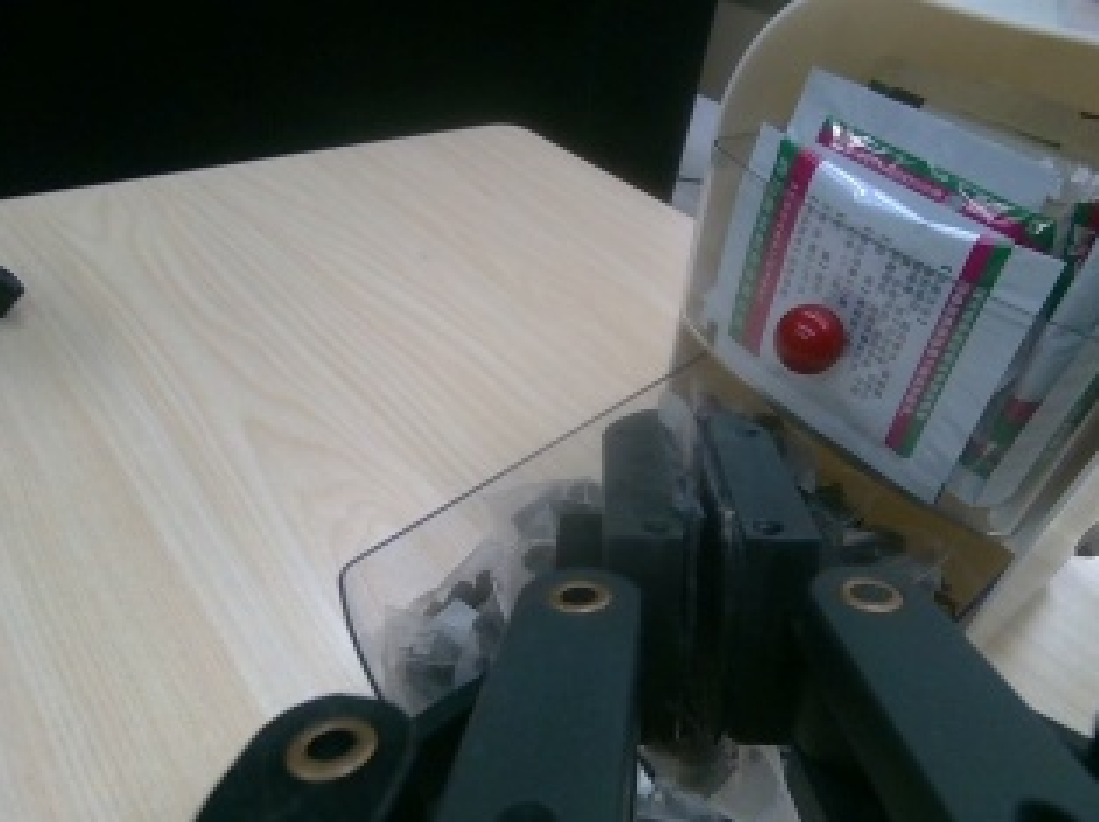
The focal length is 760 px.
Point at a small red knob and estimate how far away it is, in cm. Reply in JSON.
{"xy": [813, 330], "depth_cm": 18.2}
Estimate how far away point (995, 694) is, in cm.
5.8
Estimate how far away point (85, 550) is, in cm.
27.6
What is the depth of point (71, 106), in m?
0.714
